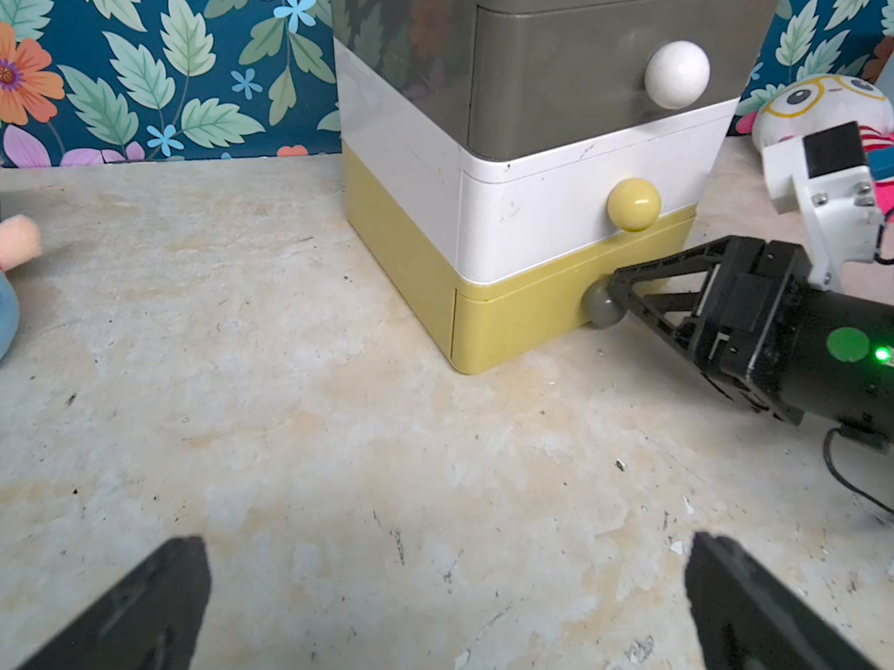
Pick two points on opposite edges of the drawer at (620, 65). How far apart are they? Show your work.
True size ≈ 5.8 cm
Edges: (615, 3), (626, 127)
Size in the image = √((626 − 615)² + (127 − 3)²) = 124 px
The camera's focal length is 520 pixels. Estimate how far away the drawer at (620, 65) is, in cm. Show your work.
Distance from the camera = focal length × true size ÷ size in the image = 520 × 5.8 ÷ 124 = 24.3 cm
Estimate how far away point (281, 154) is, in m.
0.56
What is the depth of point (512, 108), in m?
0.22
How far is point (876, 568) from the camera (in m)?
0.26
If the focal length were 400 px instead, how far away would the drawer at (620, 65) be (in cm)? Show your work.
Distance from the camera = focal length × true size ÷ size in the image = 400 × 5.8 ÷ 124 = 18.7 cm
